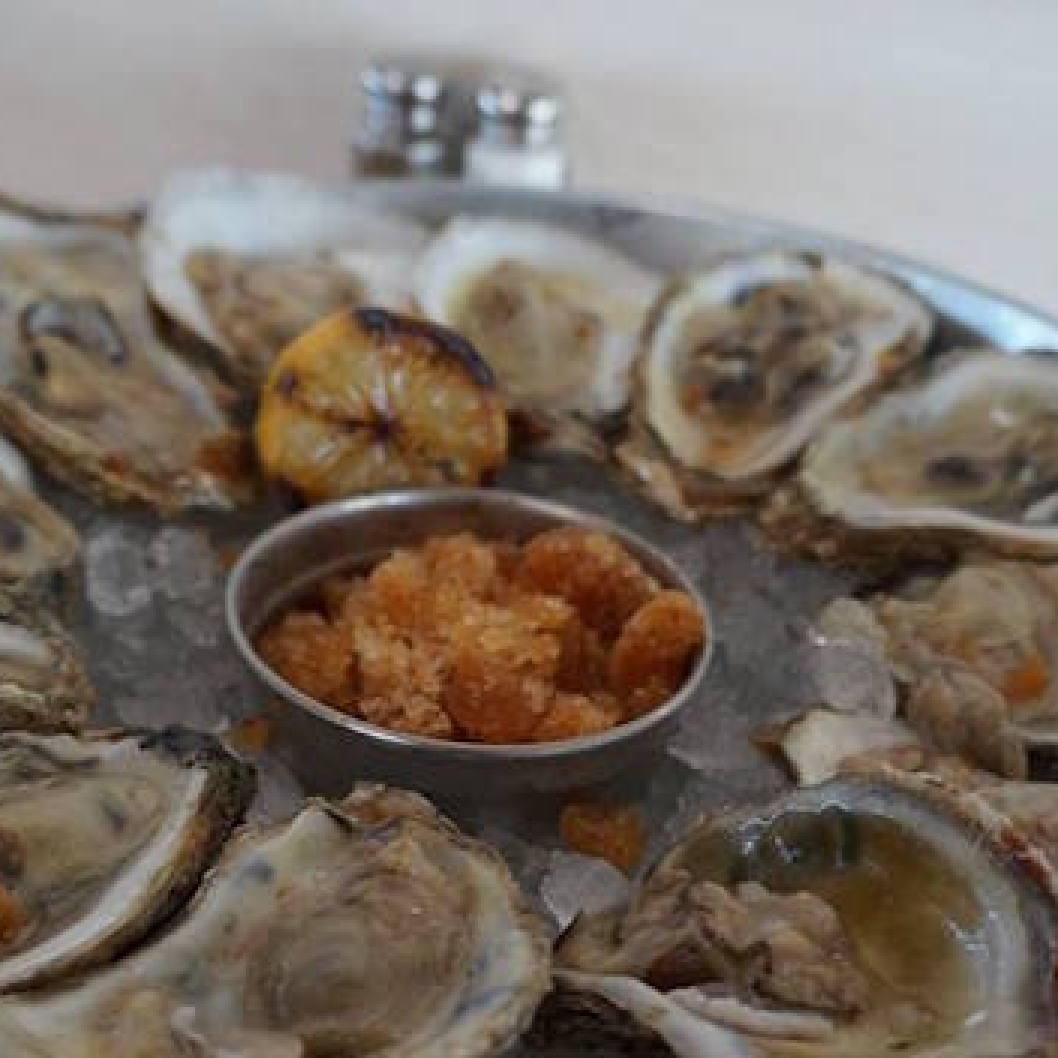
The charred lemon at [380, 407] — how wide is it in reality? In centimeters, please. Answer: 4.8 cm
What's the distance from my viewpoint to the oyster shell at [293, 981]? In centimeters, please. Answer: 36.7 cm
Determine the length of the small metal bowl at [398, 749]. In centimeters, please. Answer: 8.6 cm
